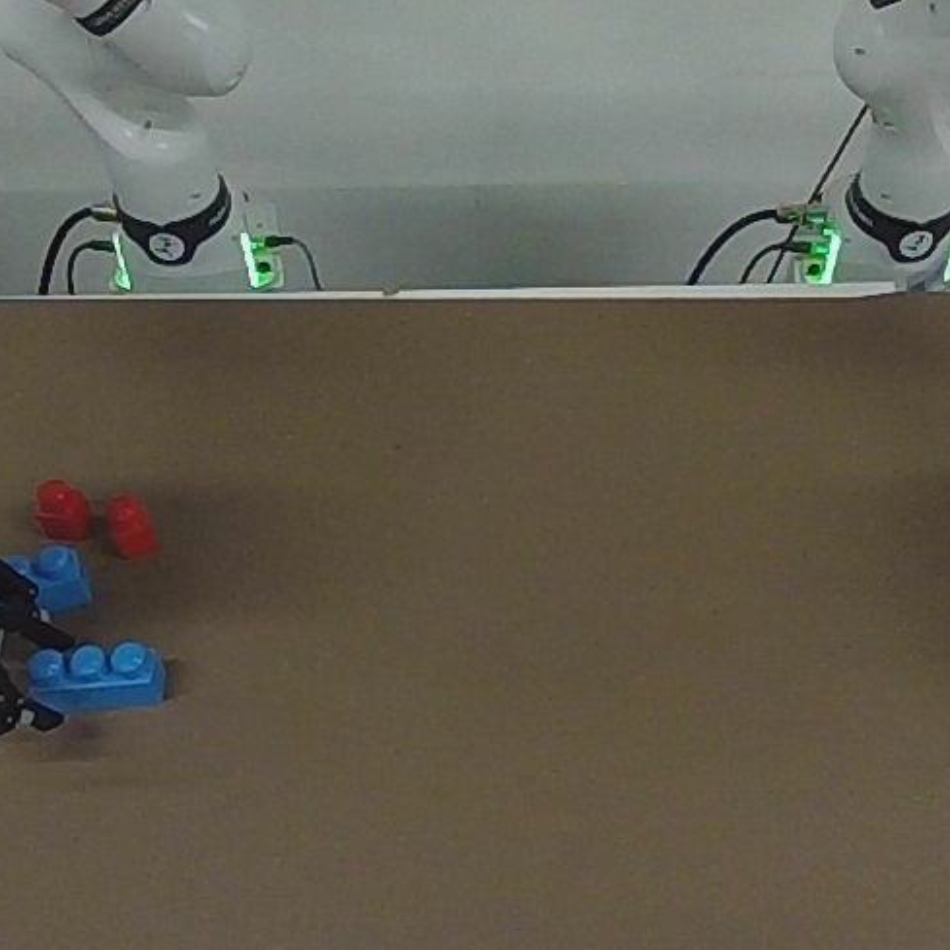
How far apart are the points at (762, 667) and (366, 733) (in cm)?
33.0
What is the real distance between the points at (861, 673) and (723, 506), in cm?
20.0
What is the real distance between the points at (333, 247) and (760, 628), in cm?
123.6
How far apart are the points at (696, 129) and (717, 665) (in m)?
1.118
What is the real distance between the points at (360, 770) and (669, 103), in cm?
123.9
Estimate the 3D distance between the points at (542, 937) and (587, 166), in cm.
134.9
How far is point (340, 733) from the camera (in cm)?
95.4
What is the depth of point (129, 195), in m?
1.244
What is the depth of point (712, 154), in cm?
187.1
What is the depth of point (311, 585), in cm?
103.4
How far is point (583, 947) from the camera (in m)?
0.860
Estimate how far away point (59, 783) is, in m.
0.923
